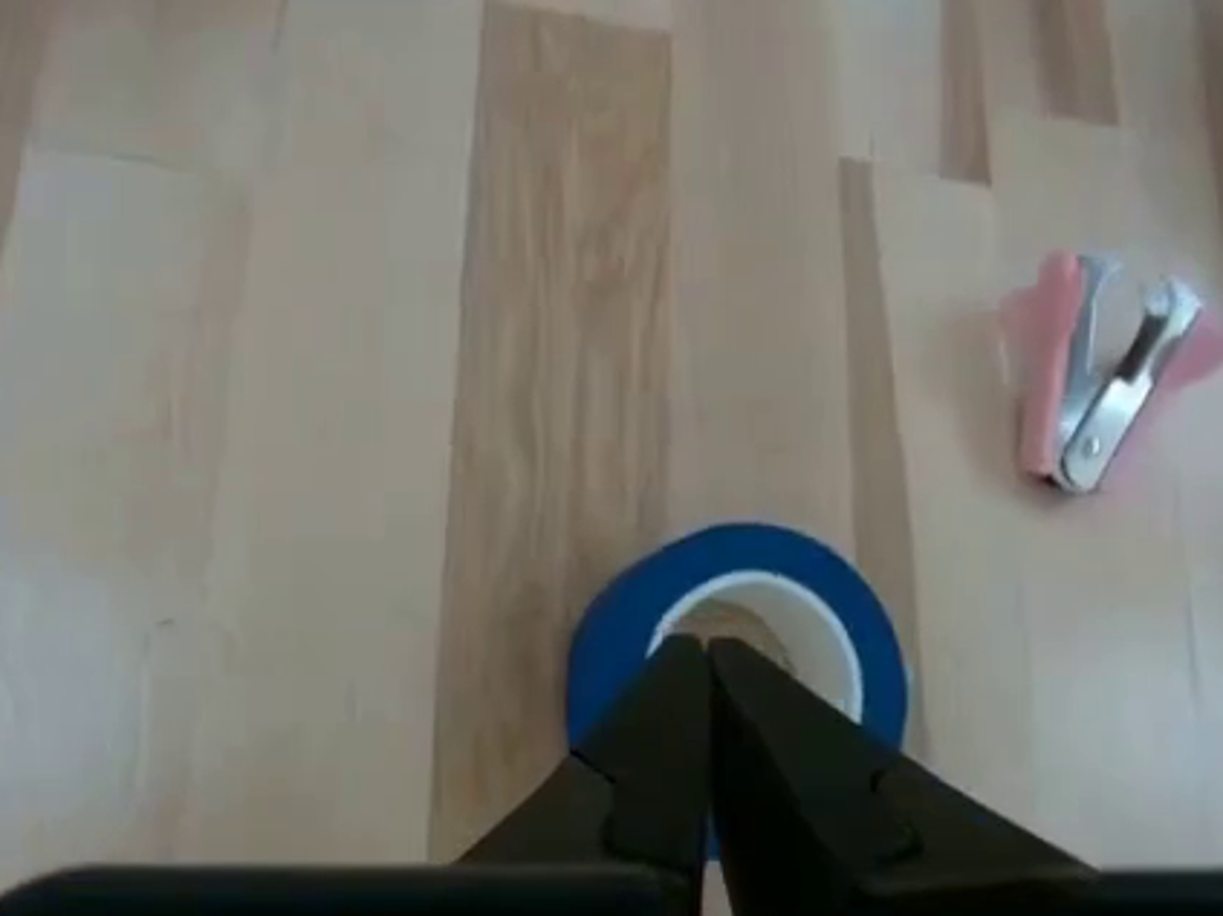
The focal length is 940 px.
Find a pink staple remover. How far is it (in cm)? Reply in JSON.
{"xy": [1088, 400], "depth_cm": 22.4}
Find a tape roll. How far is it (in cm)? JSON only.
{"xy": [761, 570], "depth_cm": 17.4}
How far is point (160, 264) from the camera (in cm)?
18.2
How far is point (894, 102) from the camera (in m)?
0.239
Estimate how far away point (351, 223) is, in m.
0.194
